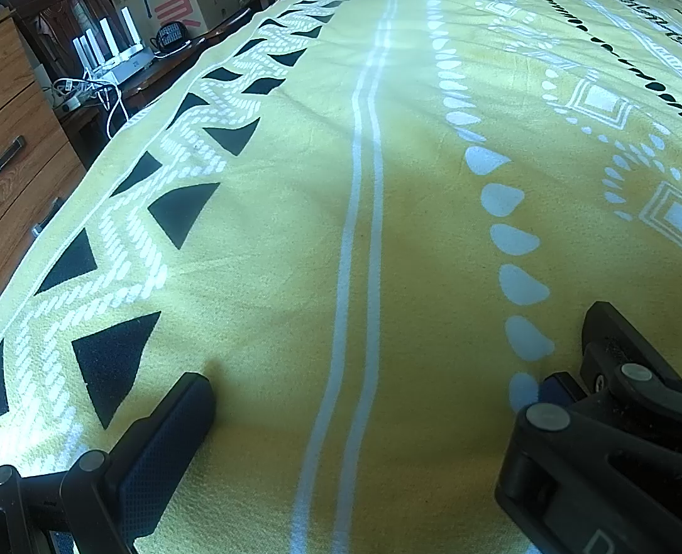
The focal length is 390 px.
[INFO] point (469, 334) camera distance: 10 centimeters
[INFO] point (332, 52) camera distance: 27 centimeters
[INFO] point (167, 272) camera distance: 13 centimeters
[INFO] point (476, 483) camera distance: 7 centimeters
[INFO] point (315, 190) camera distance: 15 centimeters
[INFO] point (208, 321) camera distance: 11 centimeters
